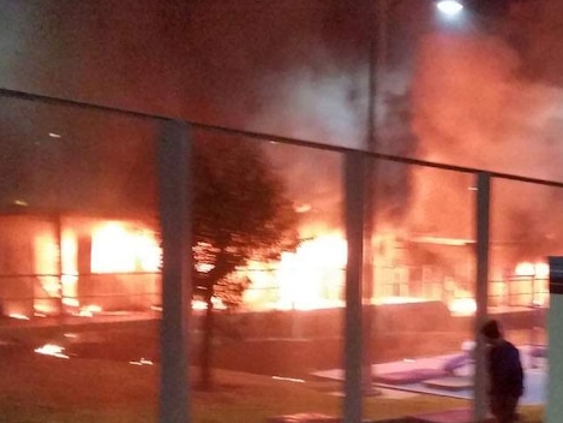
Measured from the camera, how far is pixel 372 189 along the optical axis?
9.99 meters

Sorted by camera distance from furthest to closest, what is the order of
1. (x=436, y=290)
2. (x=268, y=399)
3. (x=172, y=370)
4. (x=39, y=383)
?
1. (x=436, y=290)
2. (x=268, y=399)
3. (x=39, y=383)
4. (x=172, y=370)

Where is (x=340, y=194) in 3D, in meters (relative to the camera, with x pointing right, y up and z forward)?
(0.50, 0.15, 8.57)

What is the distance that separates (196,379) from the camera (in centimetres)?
902

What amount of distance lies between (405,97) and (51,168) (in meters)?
11.5

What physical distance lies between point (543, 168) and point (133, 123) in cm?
1386

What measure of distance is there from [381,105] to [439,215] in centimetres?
532

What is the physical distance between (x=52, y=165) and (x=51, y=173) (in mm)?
124

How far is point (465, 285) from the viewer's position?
10496mm

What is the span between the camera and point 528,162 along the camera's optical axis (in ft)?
64.6

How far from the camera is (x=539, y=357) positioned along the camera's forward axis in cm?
1240

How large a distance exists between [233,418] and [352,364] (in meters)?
1.31

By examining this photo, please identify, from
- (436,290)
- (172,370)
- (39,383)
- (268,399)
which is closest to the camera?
(172,370)

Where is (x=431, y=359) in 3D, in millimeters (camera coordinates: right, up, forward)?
(1790, -1772, 11842)

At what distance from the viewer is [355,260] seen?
8.26 meters

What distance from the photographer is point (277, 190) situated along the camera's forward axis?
971 cm

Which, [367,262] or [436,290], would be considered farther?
[436,290]

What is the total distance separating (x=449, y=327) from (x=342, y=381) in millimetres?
3416

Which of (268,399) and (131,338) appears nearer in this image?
(131,338)

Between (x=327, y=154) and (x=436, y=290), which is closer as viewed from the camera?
(x=327, y=154)

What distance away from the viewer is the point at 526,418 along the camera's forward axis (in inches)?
401

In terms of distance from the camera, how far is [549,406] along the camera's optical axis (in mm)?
4628

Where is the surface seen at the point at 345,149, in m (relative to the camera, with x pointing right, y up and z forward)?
(0.51, 0.50, 8.11)
